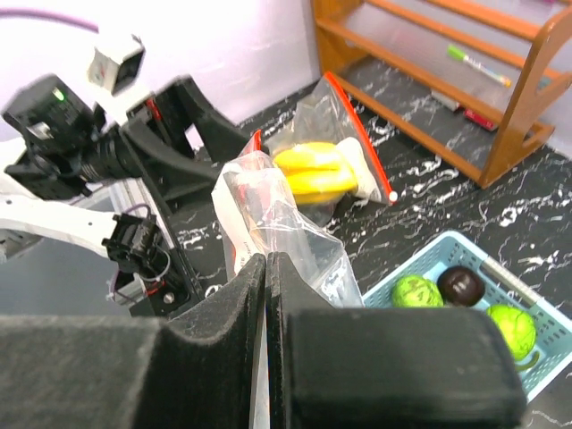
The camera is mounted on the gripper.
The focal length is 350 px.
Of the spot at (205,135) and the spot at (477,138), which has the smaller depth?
the spot at (205,135)
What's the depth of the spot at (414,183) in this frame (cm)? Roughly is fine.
about 68 centimetres
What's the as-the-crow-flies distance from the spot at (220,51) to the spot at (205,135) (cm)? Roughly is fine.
about 46 centimetres
